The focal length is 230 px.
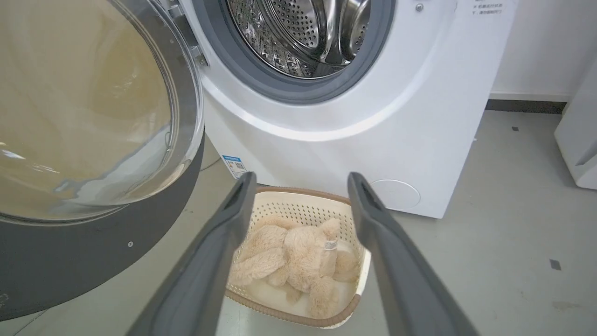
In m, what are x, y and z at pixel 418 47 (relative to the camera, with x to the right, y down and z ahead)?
(0.168, -0.164, 0.315)

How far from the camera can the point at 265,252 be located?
1.465 ft

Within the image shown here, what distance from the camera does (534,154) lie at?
24.59 inches

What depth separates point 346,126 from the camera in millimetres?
459

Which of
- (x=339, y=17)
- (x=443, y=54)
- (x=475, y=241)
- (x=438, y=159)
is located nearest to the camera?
(x=443, y=54)

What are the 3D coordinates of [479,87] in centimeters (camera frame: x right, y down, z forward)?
(24.7, -10.5, 30.5)

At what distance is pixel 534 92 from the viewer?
698 millimetres

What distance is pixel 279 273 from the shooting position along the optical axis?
44.3cm

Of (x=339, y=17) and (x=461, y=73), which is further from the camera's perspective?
(x=339, y=17)

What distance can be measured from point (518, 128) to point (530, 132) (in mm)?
33

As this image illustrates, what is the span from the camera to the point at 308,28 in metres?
0.72

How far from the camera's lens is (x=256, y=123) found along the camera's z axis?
21.52 inches

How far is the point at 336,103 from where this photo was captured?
434mm

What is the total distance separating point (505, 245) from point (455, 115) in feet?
1.18

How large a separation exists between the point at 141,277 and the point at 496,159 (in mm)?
1060

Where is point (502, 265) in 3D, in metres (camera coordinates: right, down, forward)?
(0.428, 0.208, 0.461)

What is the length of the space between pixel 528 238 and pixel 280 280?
0.55m

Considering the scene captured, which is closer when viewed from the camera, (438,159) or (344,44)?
(438,159)

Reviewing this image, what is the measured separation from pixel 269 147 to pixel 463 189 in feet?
1.72

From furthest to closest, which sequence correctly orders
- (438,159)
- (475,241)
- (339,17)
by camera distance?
(339,17) > (475,241) > (438,159)

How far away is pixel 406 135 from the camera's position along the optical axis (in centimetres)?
40.3

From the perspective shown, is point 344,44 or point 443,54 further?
point 344,44

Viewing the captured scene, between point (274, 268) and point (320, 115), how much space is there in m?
0.31
